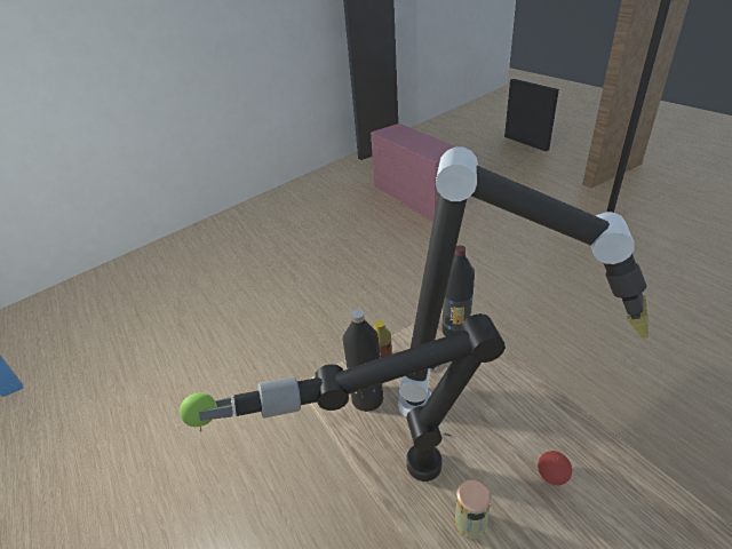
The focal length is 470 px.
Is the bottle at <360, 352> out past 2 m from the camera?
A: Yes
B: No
B

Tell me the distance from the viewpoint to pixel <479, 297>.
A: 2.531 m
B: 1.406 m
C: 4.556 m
A

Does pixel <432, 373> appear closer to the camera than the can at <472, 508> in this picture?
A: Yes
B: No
B

